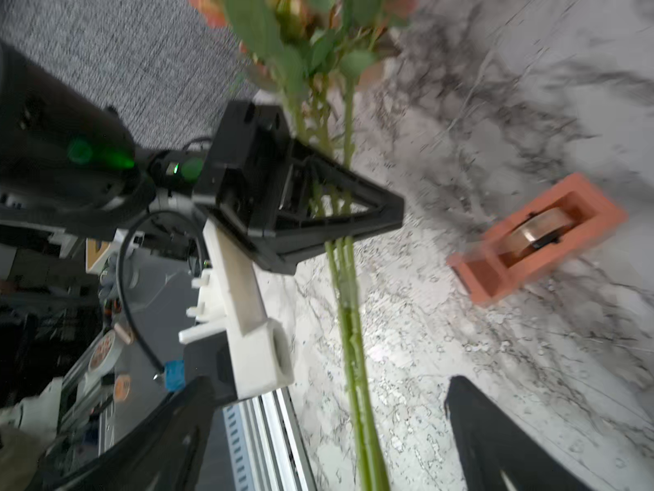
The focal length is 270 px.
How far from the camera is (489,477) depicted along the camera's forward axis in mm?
79

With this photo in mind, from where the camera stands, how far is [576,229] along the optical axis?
193mm

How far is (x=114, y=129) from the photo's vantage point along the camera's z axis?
0.143 m

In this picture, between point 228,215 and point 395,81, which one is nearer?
point 228,215

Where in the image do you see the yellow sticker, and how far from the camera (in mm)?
[97, 254], 780 mm

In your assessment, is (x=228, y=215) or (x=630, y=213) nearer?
(x=228, y=215)

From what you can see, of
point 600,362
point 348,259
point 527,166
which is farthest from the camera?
point 527,166

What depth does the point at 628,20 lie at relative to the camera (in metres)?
0.248

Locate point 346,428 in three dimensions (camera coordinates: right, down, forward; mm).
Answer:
(22, 197, 321)

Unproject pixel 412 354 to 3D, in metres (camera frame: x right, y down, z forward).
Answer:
(0.092, 0.109, 0.296)

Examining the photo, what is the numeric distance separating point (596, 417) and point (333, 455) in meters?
0.251

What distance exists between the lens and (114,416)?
2.117 ft

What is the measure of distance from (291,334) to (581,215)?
34.2 centimetres

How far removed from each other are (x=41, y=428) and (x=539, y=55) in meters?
1.285

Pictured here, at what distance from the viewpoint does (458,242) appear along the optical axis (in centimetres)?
29.4

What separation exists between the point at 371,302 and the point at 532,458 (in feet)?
0.909

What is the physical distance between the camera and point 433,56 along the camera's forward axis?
36.3cm

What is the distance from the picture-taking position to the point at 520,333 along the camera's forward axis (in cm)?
24.6
